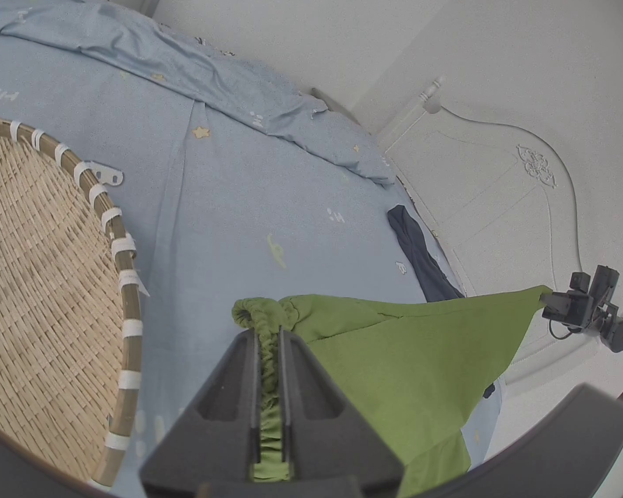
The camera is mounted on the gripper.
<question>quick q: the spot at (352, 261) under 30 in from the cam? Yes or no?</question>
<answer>yes</answer>
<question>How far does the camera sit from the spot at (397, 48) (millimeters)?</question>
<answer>Around 1237 mm.</answer>
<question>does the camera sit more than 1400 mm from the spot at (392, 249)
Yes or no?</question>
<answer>no</answer>
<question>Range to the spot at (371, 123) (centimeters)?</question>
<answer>Roughly 144.9 cm.</answer>
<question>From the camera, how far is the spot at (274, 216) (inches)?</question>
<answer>Close to 13.2 in.</answer>
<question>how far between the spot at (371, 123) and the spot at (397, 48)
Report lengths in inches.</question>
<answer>Close to 24.0 in.</answer>
